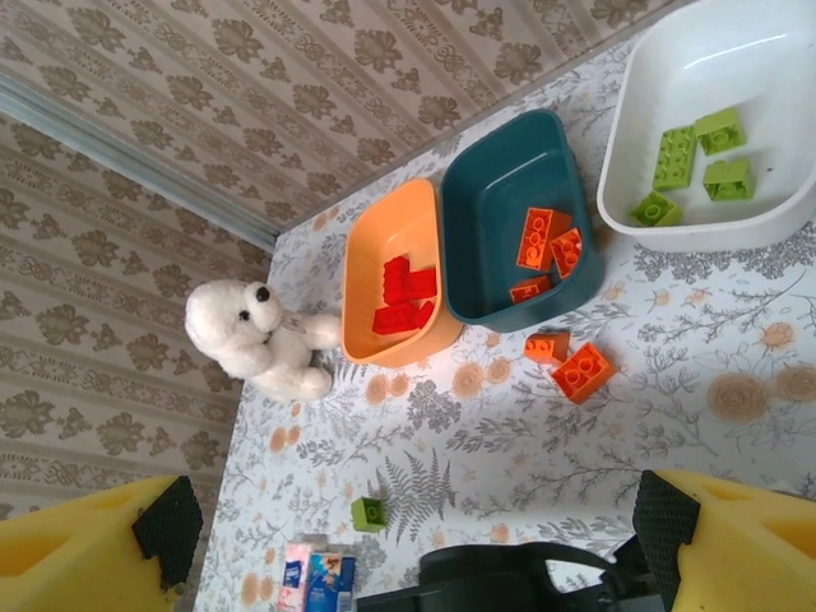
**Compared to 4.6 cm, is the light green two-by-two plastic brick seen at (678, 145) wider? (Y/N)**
N

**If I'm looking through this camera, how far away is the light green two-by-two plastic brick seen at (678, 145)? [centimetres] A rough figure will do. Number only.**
47

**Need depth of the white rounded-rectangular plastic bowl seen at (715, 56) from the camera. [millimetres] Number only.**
480

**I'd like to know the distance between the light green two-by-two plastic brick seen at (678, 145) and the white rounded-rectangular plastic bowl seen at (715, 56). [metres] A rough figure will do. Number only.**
0.10

